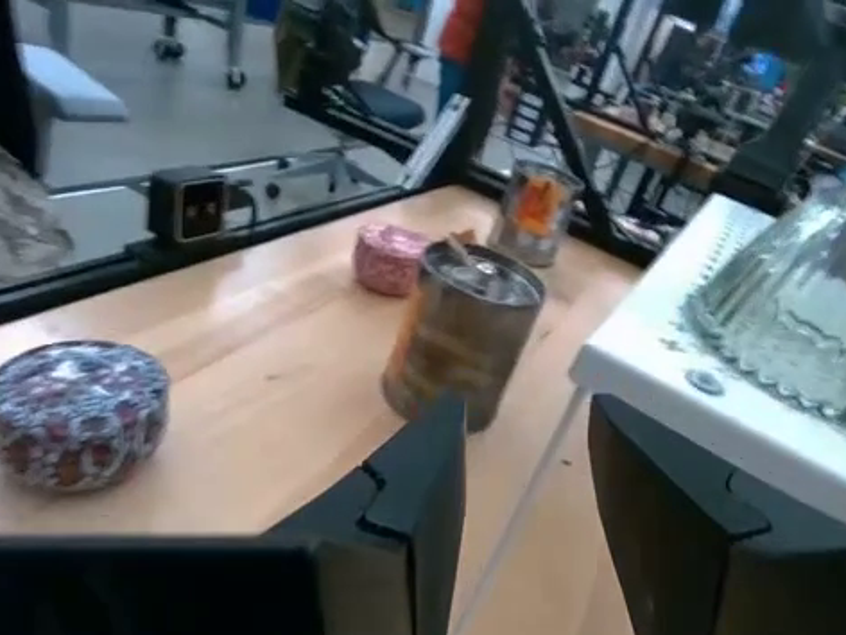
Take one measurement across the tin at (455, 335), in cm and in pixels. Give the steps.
Physical span ≈ 6.9 cm
Edges: (403, 318), (519, 357)
Span in pixels = sqrt((519 - 403)^2 + (357 - 318)^2) = 122 px
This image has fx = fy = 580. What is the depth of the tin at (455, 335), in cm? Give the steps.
Depth = focal length * physical span / span in pixels = 580 * 6.9 / 122 = 32.8 cm
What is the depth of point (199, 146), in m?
2.782
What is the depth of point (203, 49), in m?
3.713
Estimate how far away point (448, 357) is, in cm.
31.7
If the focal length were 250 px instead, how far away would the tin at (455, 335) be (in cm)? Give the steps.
Depth = focal length * physical span / span in pixels = 250 * 6.9 / 122 = 14.1 cm
